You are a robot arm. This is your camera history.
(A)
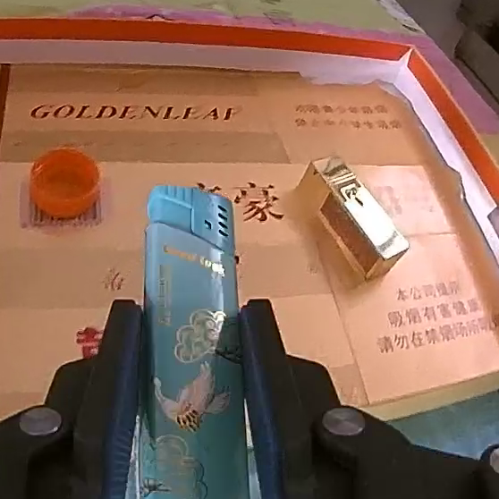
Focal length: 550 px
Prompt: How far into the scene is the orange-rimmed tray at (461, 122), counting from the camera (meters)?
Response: 0.30

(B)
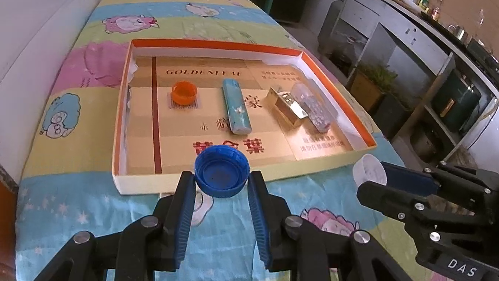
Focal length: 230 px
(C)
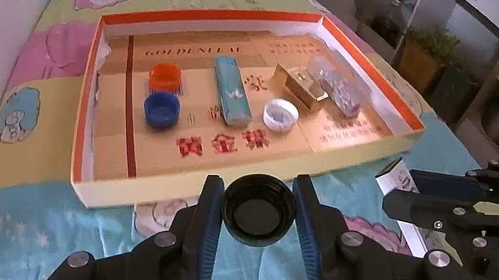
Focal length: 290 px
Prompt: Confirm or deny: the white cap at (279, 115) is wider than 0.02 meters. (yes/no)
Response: Yes

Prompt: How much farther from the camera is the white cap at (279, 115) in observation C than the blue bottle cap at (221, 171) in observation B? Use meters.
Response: 0.14

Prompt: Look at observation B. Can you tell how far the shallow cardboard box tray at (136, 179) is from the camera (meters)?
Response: 0.16

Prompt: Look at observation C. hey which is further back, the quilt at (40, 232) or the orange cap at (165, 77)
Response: orange cap

